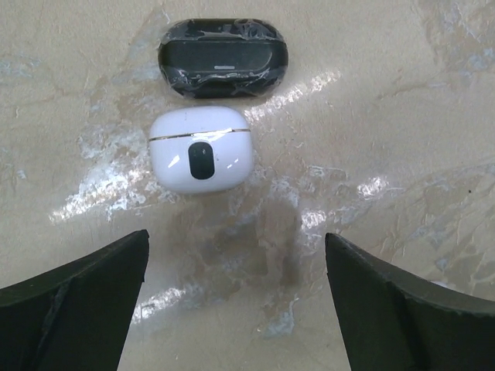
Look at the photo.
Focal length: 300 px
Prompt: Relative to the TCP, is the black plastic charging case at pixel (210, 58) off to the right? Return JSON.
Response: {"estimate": false}

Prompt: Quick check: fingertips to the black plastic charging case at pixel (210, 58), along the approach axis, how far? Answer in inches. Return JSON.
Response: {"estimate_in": 2.5}

